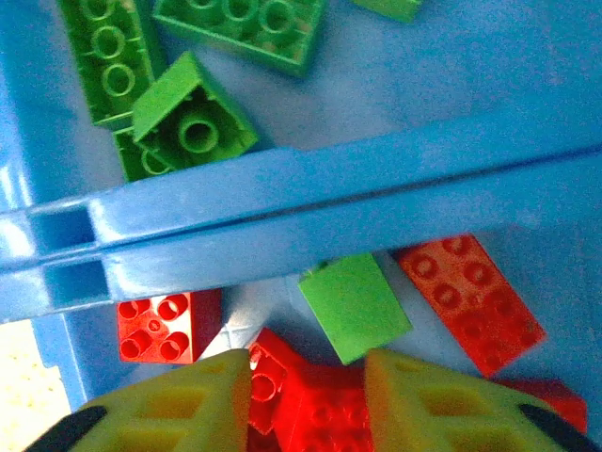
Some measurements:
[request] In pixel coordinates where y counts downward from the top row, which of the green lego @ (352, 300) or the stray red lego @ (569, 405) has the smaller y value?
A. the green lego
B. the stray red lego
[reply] A
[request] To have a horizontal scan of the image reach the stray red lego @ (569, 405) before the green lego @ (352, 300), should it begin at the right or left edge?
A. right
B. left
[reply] A
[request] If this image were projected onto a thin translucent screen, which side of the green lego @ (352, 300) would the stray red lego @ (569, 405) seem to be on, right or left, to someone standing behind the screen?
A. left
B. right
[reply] A
